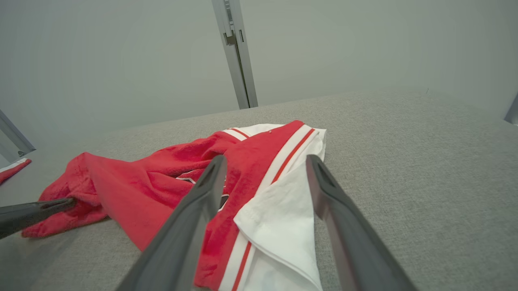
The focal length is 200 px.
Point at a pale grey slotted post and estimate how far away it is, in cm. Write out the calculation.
Pixel: (229, 26)
Edge pixels: (226, 55), (247, 50)
Span in the image = √((247 − 226)² + (55 − 50)²) = 22 px
True span ≈ 7.3 cm
Distance from the camera = focal length × true span ÷ span in the image = 200 × 7.3 ÷ 22 = 66.4 cm
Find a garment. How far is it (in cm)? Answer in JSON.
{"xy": [257, 249], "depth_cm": 16.8}
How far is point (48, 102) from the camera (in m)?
0.74
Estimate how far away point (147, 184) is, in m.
0.22
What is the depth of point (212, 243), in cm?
17.1
